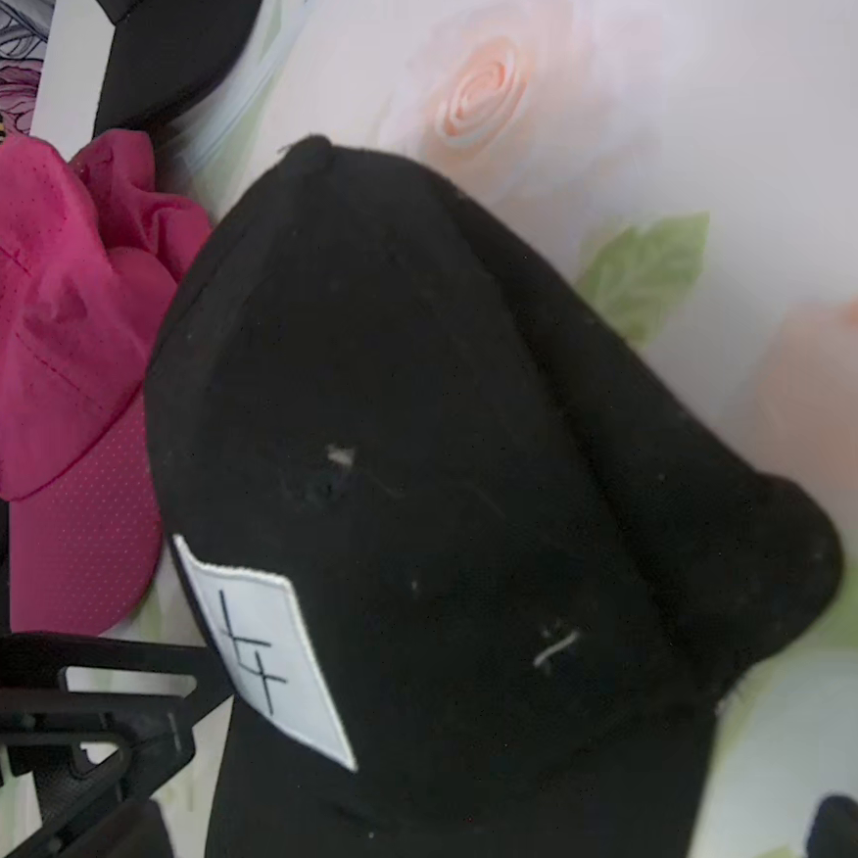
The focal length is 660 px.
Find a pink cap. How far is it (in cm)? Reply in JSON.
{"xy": [44, 290], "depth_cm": 27.3}
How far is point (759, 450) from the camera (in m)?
0.14
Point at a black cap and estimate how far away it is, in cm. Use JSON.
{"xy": [489, 568], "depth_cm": 12.8}
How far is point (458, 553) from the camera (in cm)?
12.9
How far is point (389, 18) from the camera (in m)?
0.25
